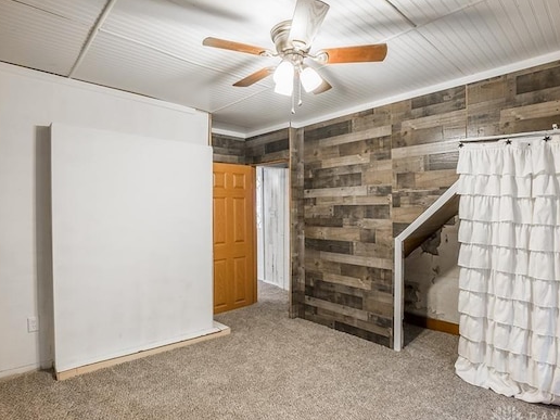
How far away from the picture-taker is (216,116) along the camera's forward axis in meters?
3.89

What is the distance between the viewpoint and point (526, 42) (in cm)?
222

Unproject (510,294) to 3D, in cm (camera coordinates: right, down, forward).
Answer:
(164, 60, 243)

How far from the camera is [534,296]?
232 centimetres

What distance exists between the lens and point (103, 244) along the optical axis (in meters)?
2.83

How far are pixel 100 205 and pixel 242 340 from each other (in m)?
1.87

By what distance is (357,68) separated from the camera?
2571mm

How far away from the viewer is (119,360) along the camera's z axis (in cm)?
282

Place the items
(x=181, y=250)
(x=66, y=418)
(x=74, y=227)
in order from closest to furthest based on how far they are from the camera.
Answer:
(x=66, y=418), (x=74, y=227), (x=181, y=250)

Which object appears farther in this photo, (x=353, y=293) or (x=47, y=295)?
(x=353, y=293)

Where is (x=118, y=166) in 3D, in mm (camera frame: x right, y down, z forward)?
(-1431, -385, 2901)

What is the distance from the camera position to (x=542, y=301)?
2.28 metres

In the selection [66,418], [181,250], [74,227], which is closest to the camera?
[66,418]

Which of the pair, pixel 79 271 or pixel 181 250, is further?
pixel 181 250

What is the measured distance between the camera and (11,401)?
2.22 meters

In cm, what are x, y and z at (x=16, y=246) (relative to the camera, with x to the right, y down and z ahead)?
(-206, 29, 254)

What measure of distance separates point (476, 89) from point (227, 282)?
11.3ft

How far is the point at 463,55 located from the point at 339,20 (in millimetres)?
1074

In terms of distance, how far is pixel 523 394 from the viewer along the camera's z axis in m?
2.37

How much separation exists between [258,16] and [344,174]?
1992mm

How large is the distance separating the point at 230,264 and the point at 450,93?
3.15 metres

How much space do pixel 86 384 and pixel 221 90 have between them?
2656mm

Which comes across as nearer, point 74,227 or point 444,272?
point 74,227
